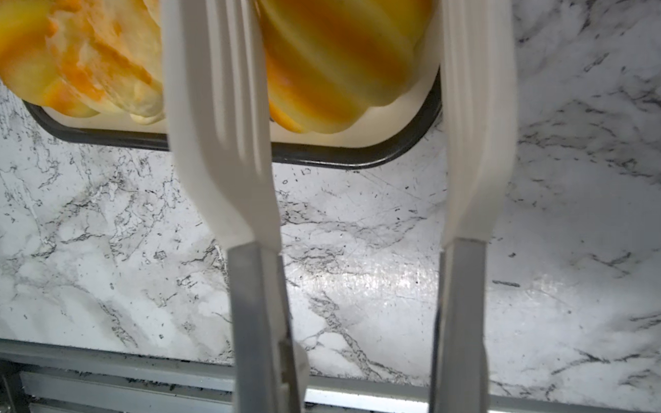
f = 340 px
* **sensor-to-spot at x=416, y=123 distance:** 140 mm
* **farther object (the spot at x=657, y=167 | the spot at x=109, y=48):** the spot at x=109, y=48
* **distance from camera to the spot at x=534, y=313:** 148 mm
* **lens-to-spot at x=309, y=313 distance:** 199 mm
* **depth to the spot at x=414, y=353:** 176 mm
